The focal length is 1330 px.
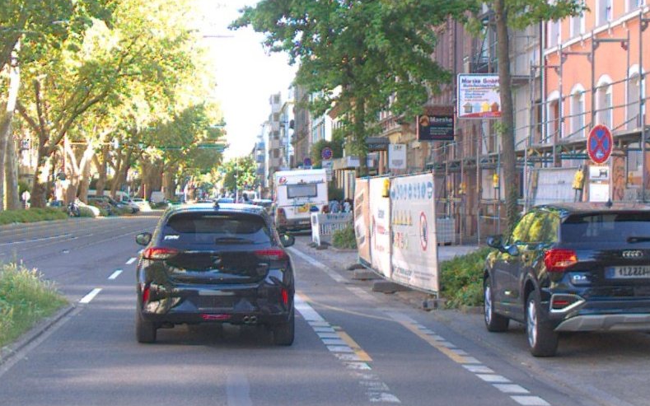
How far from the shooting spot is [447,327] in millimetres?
16855

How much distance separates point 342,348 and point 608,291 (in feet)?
9.13

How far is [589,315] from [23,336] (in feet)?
19.0

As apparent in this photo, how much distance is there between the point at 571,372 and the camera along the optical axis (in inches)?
498

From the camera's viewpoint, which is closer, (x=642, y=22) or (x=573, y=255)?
(x=573, y=255)

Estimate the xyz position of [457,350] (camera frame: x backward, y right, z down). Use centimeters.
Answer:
(-1431, 141, 150)

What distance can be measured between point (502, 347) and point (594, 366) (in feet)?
6.60

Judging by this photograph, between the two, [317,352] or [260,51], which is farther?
[260,51]

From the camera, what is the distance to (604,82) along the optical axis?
3099 centimetres

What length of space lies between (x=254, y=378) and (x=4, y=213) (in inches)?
2579

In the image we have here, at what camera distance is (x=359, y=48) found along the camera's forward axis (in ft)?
133

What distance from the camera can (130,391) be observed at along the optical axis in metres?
10.5

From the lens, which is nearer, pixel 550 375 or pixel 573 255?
pixel 550 375

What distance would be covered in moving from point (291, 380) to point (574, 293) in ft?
11.0

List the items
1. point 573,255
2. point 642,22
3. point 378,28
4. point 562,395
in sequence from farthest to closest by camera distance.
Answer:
1. point 378,28
2. point 642,22
3. point 573,255
4. point 562,395

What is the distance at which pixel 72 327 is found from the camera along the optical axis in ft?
51.4

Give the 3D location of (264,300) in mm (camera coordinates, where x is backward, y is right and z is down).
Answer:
(-13238, -604, 925)

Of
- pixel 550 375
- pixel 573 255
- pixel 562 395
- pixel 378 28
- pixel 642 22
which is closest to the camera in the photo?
pixel 562 395

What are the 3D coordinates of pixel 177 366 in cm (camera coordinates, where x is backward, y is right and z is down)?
(-1212, -135, 143)

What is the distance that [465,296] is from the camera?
1971 cm

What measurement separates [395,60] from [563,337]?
25.1 metres

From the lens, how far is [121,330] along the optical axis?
15238 mm

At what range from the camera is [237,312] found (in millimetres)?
13313
